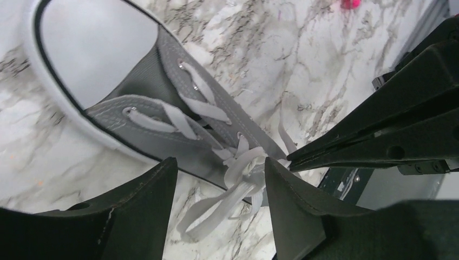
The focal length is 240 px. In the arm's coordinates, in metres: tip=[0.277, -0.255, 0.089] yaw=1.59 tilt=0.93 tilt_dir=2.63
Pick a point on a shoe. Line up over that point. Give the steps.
Shoe: at (128, 85)
Where the gripper would land: (191, 152)
Error right in the picture ≈ -0.047 m
Error up in the picture ≈ 0.047 m
Picture right, in the arm's axes = (cos(yaw), sin(yaw)) = (cos(1.59), sin(1.59)) = (-0.019, 1.000)
Picture up, in the arm's axes = (-sin(yaw), cos(yaw)) = (-1.000, -0.019)
Move = error right · picture right + error up · picture up = -0.047 · (-0.019, 1.000) + 0.047 · (-1.000, -0.019) = (-0.046, -0.048) m
New position = tip + move = (0.277, -0.255) + (-0.046, -0.048) = (0.231, -0.303) m
Length of the move = √((-0.046)² + (-0.048)²) = 0.066 m
Lined up before the move (within 0.02 m)? 0.066 ≥ 0.02, so no
